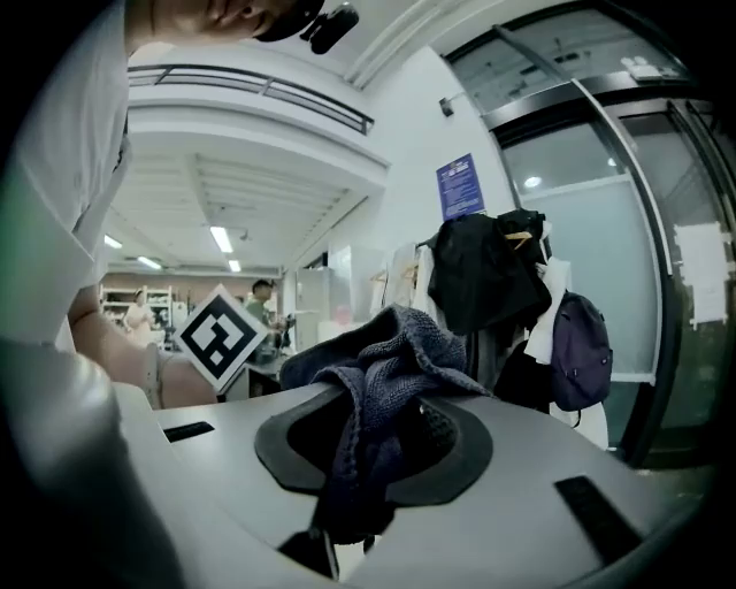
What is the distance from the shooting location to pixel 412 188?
1.35 metres

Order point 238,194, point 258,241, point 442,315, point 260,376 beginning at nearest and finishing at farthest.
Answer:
point 260,376, point 442,315, point 238,194, point 258,241

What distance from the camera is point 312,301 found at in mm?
1675

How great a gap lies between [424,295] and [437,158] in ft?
3.79

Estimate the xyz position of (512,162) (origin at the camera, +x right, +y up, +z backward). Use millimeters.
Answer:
(1120, 1070, -1006)

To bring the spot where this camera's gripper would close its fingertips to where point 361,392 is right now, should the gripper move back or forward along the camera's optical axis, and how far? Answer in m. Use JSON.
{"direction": "back", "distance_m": 0.022}

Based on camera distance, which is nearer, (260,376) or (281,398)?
(281,398)

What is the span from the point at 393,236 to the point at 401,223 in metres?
0.14

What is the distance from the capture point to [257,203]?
6.834ft

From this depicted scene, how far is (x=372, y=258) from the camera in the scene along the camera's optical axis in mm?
1556

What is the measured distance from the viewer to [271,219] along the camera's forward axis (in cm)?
255.9

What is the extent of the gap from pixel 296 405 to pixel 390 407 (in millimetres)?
46

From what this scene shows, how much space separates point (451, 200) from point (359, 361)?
1282 mm

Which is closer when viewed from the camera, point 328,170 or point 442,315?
point 442,315

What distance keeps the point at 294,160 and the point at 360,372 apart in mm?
1774

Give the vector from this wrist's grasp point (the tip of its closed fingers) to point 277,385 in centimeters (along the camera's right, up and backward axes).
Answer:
(-7.9, -2.9, -2.4)

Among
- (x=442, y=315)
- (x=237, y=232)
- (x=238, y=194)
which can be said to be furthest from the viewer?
(x=237, y=232)

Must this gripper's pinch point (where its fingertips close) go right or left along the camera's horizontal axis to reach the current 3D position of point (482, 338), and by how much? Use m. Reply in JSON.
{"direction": "right", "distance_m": 0.414}

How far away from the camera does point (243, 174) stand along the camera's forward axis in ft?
4.92

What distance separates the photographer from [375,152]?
1.48 metres

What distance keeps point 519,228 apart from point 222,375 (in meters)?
0.82

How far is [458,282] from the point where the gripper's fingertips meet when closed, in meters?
0.62

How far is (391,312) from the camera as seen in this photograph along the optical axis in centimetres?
10.5

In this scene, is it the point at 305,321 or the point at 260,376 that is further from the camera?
the point at 305,321

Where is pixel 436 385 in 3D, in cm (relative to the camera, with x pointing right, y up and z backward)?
(3.2, -4.9, -8.3)

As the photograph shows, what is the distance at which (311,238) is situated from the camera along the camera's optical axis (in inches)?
125.99

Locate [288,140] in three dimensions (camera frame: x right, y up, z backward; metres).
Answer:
(-0.716, 1.241, -1.062)
